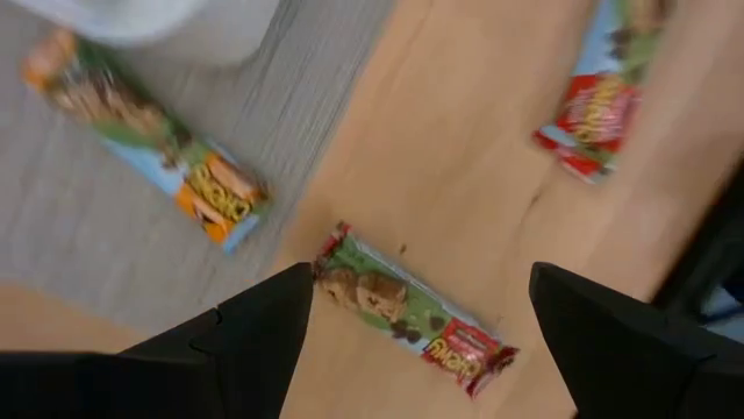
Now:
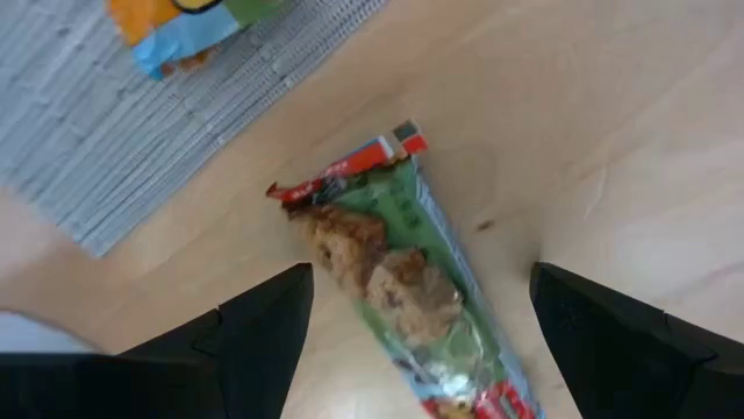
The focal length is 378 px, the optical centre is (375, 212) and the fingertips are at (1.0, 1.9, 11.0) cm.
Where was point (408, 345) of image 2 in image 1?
[392, 322]
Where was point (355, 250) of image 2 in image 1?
[343, 286]
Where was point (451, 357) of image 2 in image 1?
[416, 318]
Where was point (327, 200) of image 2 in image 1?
[321, 270]
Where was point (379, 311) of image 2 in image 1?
[369, 310]
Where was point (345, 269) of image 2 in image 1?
[344, 297]
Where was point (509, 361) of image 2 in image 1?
[451, 308]
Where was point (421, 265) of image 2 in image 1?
[375, 278]
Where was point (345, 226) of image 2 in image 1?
[334, 277]
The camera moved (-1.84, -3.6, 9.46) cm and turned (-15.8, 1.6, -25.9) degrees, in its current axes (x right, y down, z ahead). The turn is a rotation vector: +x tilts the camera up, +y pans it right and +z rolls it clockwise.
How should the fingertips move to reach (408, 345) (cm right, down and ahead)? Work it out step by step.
Same point in image 1: (392, 322)
Lens distortion: small
Without the rotation = (392, 322) rotated by (15.8, -1.6, 25.9) degrees = (356, 212)
Parallax in y = 212 − 345 = -133 px
Pixels from centre = 212 − 212 = 0 px
Depth = (focal length × move down − pixels from centre × move ahead) ÷ parallax = (378 × (-3.6) − 0 × 9.46) ÷ (-133) = (-1360.8 − 0) ÷ (-133) = -1360.8 ÷ (-133) = 10.2 cm
Right of the camera = (x − centre x) × depth ÷ focal length = (408 − 375) × 10.2 ÷ 378 = 0.9 cm
Down from the camera = (y − centre y) × depth ÷ focal length = (345 − 212) × 10.2 ÷ 378 = 3.6 cm
Offset = (right, down, depth) − fingertips = (0.9, 3.6, 10.2) − (1.0, 1.9, 11.0) = (-0.1, 1.7, -0.8) cm
Is that point where the fingertips would close? maybe
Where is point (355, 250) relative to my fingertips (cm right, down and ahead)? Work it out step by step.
Same point in image 1: (343, 286)
Lens distortion: small
Without the rotation = (343, 286) rotated by (15.8, -1.6, 25.9) degrees = (327, 161)
Parallax in y = 161 − 250 = -89 px
Pixels from centre = 161 − 212 = -51 px
Depth = (focal length × move down − pixels from centre × move ahead) ÷ parallax = (378 × (-3.6) − (-51) × 9.46) ÷ (-89) = (-1360.8 − (-482.46)) ÷ (-89) = -878.34 ÷ (-89) = 9.9 cm
Right of the camera = (x − centre x) × depth ÷ focal length = (355 − 375) × 9.9 ÷ 378 = -0.5 cm
Down from the camera = (y − centre y) × depth ÷ focal length = (250 − 212) × 9.9 ÷ 378 = 1.0 cm
Offset = (right, down, depth) − fingertips = (-0.5, 1.0, 9.9) − (1.0, 1.9, 11.0) = (-1.5, -0.9, -1.1) cm
Is that point where the fingertips would close? maybe
